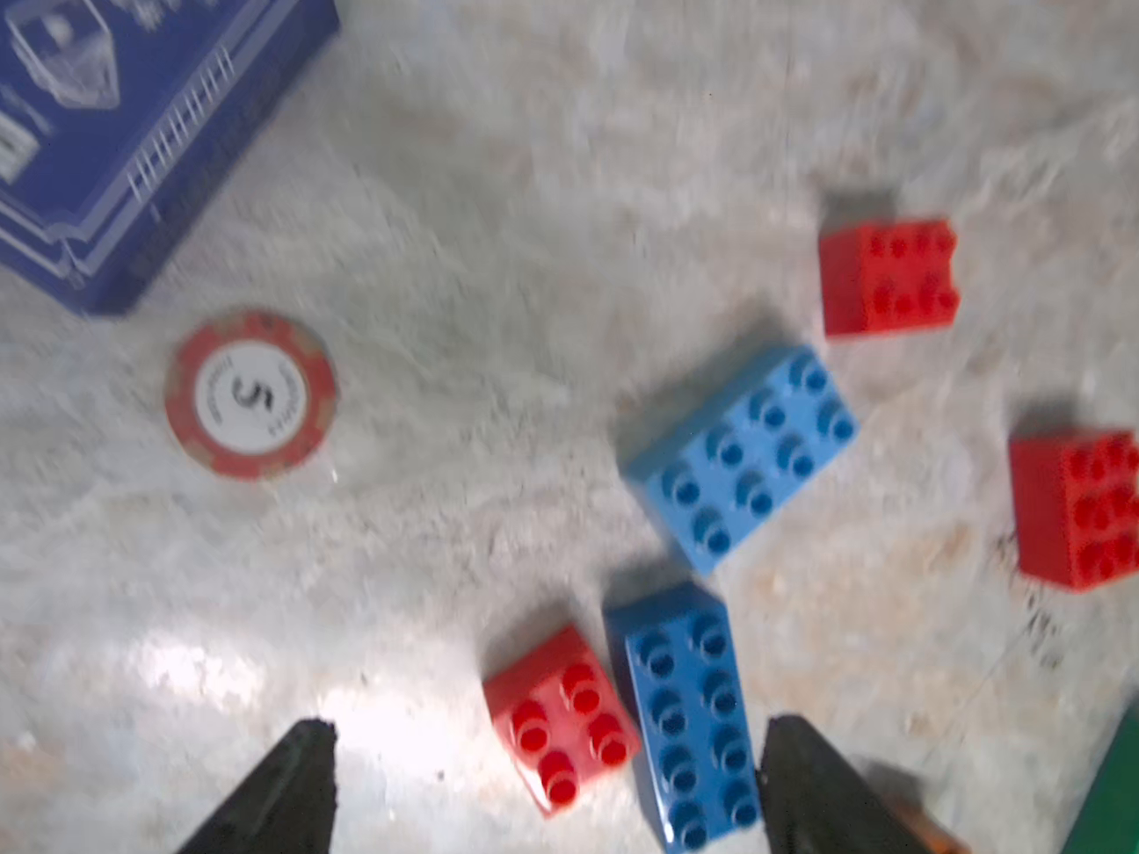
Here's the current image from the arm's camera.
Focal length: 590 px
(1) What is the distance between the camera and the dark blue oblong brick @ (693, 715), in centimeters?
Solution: 16.9 cm
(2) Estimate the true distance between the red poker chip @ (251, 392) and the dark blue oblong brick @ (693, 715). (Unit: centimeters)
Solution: 14.7 cm
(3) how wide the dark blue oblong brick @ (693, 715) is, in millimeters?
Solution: 31 mm
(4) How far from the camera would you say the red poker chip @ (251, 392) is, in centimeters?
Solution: 15.2 cm
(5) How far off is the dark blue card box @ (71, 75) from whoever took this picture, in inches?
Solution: 4.9 in
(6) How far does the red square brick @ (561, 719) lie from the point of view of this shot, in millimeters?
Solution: 157 mm
